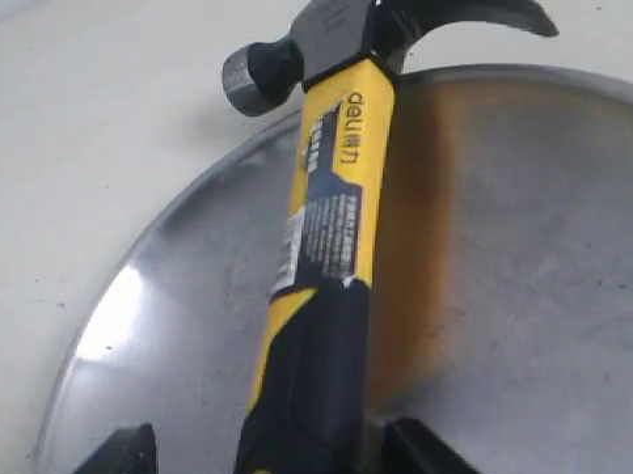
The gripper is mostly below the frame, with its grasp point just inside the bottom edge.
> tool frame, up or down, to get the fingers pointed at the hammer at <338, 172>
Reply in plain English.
To aim directly at the hammer at <338, 172>, the end effector must shift, in its own frame, up.
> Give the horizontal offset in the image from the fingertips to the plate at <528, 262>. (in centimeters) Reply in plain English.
The horizontal offset in the image from the tool tip to the plate at <528, 262> is 6.3 cm to the right.
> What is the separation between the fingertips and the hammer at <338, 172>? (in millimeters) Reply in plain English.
The straight-line distance between the gripper tips and the hammer at <338, 172> is 71 mm.
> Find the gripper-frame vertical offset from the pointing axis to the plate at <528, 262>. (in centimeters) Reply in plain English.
The up/down move of the end effector in its own frame that lines it up with the plate at <528, 262> is 2.5 cm up.
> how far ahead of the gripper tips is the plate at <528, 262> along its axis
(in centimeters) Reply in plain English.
Measured along the approach axis, the fingertips are short of the plate at <528, 262> by 4.7 cm.
